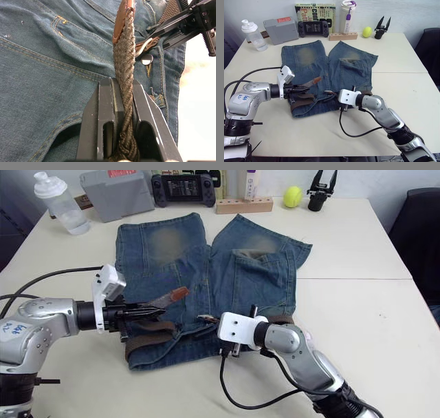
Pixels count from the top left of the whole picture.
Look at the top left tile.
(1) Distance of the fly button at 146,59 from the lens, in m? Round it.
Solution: 0.20 metres.
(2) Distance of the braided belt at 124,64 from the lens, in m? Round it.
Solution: 0.07 metres.
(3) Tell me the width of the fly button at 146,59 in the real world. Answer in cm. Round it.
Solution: 2 centimetres.
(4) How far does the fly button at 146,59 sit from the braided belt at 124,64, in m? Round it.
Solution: 0.14 metres.
